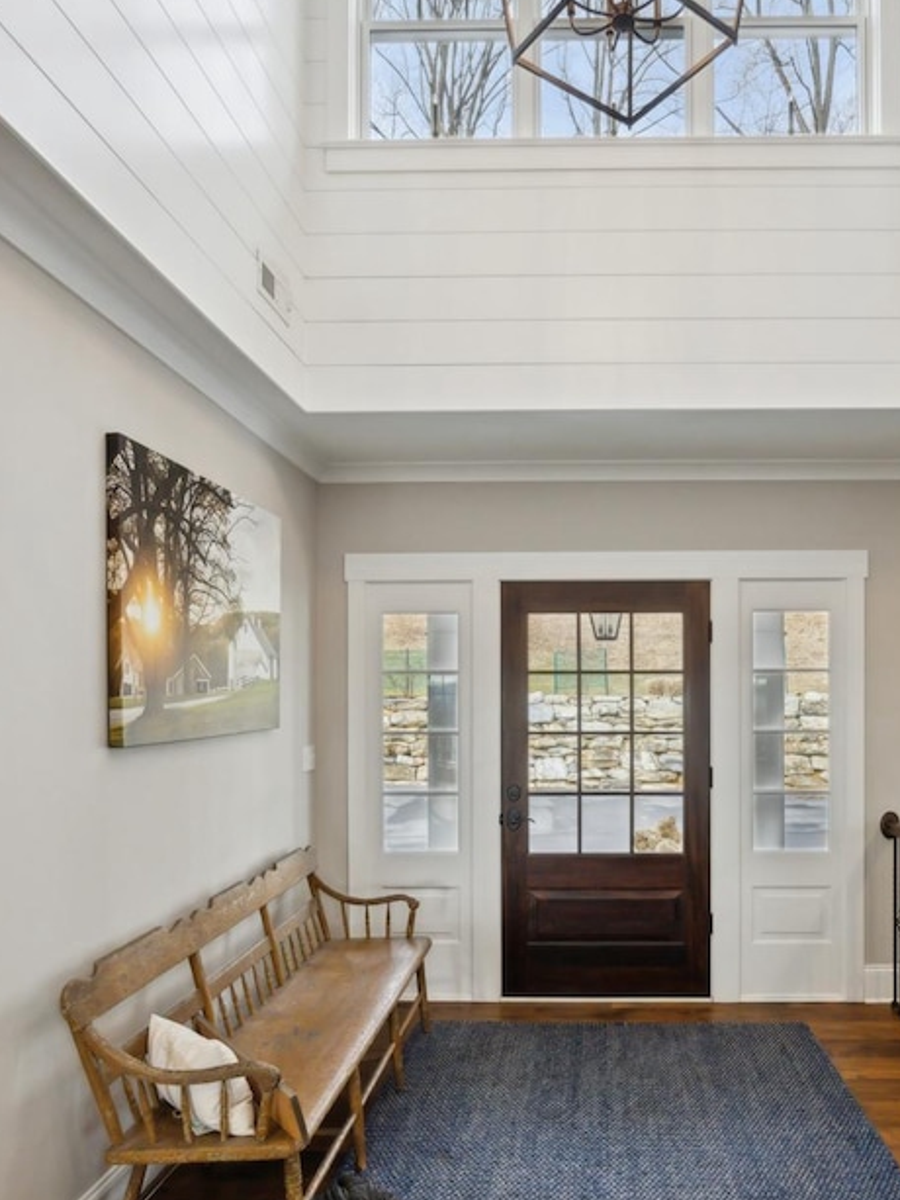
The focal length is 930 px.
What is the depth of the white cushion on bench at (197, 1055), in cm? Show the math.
Edge pixels: (154, 1014), (207, 1134)
Real size: about 34.3 cm
Size in pixels = sqrt((207 - 154)^2 + (1134 - 1014)^2) = 131 px
Depth = focal length * real size / size in pixels = 930 * 34.3 / 131 = 243.5 cm
